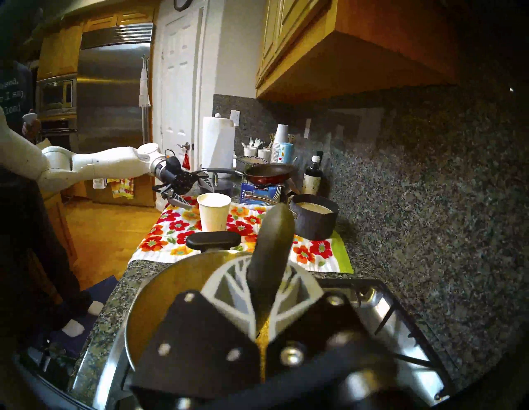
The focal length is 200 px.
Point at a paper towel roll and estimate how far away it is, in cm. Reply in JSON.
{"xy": [217, 130], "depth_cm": 91.6}
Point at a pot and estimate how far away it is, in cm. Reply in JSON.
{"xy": [315, 225], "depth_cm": 56.3}
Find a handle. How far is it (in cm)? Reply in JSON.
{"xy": [263, 198], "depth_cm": 59.8}
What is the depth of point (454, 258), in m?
0.302
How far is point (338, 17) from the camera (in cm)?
24.0
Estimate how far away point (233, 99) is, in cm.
143.1
